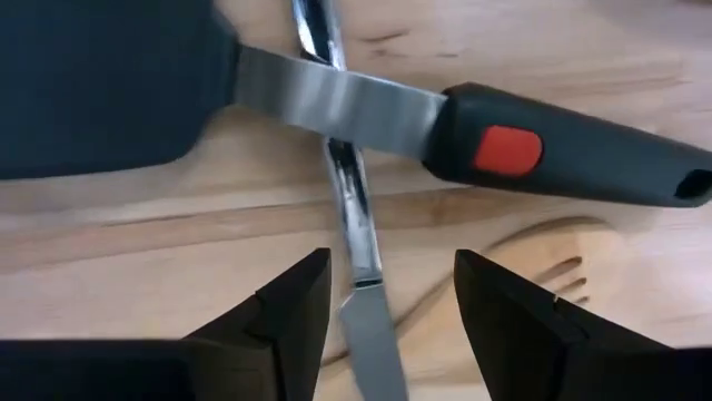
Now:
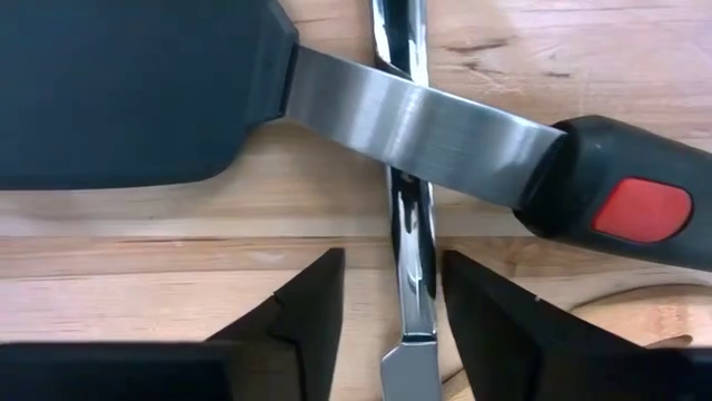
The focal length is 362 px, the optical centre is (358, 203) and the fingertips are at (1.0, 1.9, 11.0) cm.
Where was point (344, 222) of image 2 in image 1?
[296, 190]
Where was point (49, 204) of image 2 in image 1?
[31, 198]
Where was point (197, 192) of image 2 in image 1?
[166, 175]
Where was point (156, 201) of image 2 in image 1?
[129, 186]
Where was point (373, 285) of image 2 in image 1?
[326, 242]
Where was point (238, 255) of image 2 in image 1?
[207, 228]
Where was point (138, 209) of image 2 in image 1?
[114, 196]
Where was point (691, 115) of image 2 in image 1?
[549, 81]
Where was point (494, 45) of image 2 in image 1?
[397, 34]
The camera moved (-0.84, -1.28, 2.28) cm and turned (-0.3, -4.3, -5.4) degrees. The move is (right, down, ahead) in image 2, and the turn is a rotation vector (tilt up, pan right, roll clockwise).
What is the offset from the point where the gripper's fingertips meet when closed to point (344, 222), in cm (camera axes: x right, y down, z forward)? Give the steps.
Same point in image 1: (296, 190)
Lens distortion: small
With the camera's turn undone = (296, 190) rotated by (0.3, 4.3, 5.4) degrees = (325, 184)
Parallax in y = 184 − 222 = -38 px
Pixels from centre = 184 − 203 = -19 px
Depth = (focal length × move down − pixels from centre × move ahead) ÷ parallax = (362 × (-1.28) − (-19) × 2.28) ÷ (-38) = (-463.36 − (-43.32)) ÷ (-38) = -420.04 ÷ (-38) = 11.1 cm
Right of the camera = (x − centre x) × depth ÷ focal length = (344 − 358) × 11.1 ÷ 362 = -0.4 cm
Down from the camera = (y − centre y) × depth ÷ focal length = (222 − 203) × 11.1 ÷ 362 = 0.6 cm
From the fingertips = (right, down, depth) − fingertips = (-0.4, 0.6, 11.1) − (1.0, 1.9, 11.0) = (-1.4, -1.3, 0.1) cm
Between the fingers? maybe
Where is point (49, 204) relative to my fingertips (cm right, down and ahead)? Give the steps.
Same point in image 1: (31, 198)
Lens distortion: small
With the camera's turn undone = (31, 198) rotated by (0.3, 4.3, 5.4) degrees = (79, 169)
Parallax in y = 169 − 204 = -35 px
Pixels from centre = 169 − 203 = -34 px
Depth = (focal length × move down − pixels from centre × move ahead) ÷ parallax = (362 × (-1.28) − (-34) × 2.28) ÷ (-35) = (-463.36 − (-77.52)) ÷ (-35) = -385.84 ÷ (-35) = 11.0 cm
Right of the camera ≈ -9.6 cm
Down from the camera ≈ 0.0 cm
From the fingertips = (right, down, depth) − fingertips = (-9.6, 0.0, 11.0) − (1.0, 1.9, 11.0) = (-10.6, -1.9, 0.0) cm
Between the fingers? no
